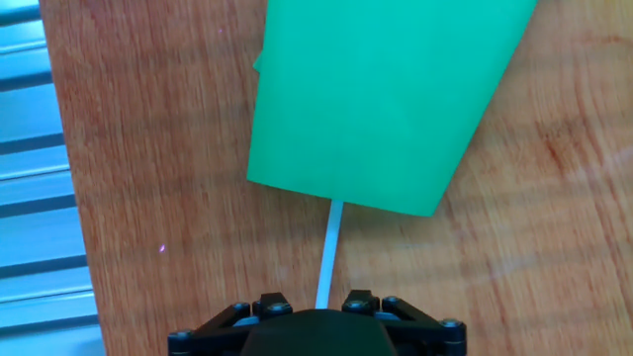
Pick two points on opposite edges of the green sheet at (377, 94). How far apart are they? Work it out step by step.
Real size ≈ 13.1 cm
Opposite edges: (260, 80), (484, 108)
Apparent size = sqrt((484 - 260)^2 + (108 - 80)^2) = 226 px
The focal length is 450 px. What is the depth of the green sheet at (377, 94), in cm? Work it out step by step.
Depth = focal length * real size / apparent size = 450 * 13.1 / 226 = 26.1 cm
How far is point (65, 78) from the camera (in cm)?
28.3
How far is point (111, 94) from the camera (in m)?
0.283
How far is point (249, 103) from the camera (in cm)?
28.1
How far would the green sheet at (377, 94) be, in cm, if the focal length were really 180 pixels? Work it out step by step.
Depth = focal length * real size / apparent size = 180 * 13.1 / 226 = 10.4 cm
